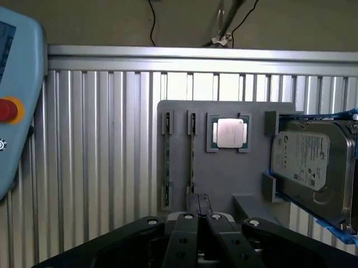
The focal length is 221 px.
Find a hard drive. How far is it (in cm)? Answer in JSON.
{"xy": [307, 162], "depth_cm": 24.1}
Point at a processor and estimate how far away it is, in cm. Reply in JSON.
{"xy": [230, 133], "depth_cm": 31.6}
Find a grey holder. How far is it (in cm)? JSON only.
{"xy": [224, 178], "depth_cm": 33.4}
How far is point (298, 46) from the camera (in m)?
1.144
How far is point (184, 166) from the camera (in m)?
0.333
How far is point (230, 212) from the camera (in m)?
0.338
